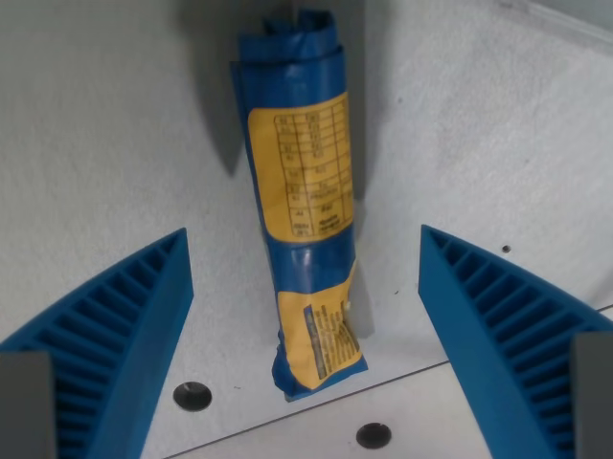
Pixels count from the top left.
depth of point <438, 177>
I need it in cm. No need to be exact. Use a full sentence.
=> The range from the camera to point <438, 177> is 23 centimetres.
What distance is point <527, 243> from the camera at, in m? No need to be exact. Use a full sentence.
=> The z-distance from the camera to point <527, 243> is 0.25 metres.
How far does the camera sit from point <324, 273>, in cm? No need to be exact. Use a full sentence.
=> From where the picture was taken, point <324, 273> is about 21 centimetres away.
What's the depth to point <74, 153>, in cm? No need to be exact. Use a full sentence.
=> Point <74, 153> sits 22 centimetres from the camera.
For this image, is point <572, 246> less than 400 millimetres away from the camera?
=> Yes.
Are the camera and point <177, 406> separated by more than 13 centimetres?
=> Yes.
